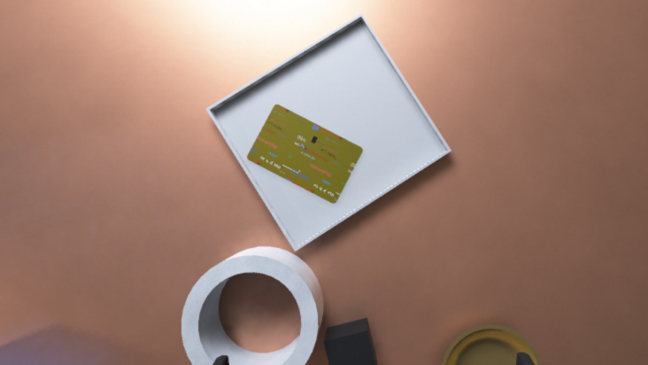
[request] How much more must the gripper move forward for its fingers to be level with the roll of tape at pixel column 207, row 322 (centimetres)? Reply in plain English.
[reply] Around 19.9 centimetres to go.
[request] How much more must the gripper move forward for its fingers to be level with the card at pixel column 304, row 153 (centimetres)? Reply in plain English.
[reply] Around 26.6 centimetres to go.
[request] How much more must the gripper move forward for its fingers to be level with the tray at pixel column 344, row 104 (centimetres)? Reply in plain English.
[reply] Around 28.1 centimetres to go.
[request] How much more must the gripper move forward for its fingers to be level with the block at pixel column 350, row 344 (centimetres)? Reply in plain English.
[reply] Around 18.9 centimetres to go.
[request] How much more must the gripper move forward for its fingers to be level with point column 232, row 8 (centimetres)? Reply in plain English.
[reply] Around 31.0 centimetres to go.
